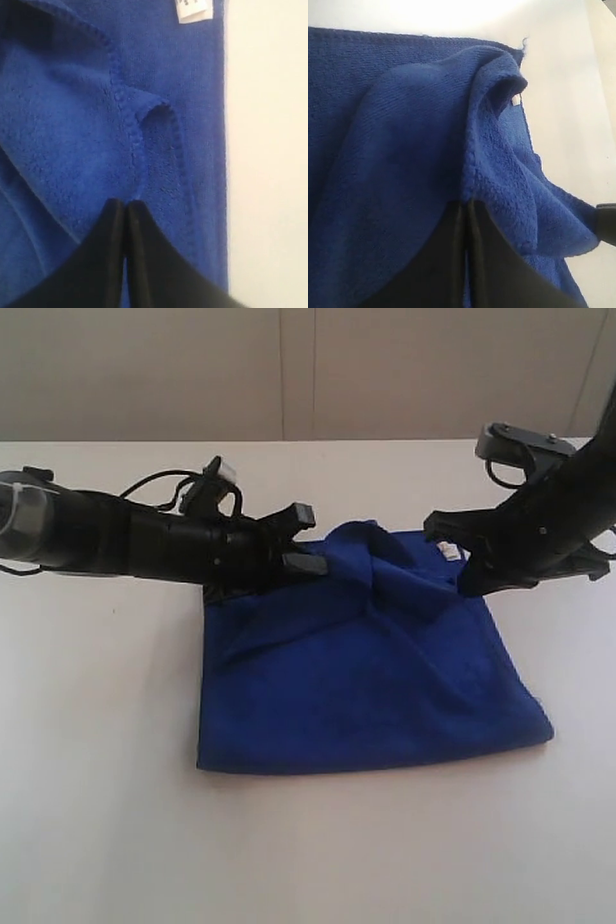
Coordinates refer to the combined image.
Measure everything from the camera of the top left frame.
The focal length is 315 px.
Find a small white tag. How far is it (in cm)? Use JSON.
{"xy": [195, 10], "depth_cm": 16.3}
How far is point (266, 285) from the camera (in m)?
0.154
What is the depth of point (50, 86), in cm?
17.9
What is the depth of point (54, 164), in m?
0.167
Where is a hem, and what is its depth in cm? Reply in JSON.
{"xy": [128, 128], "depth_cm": 16.5}
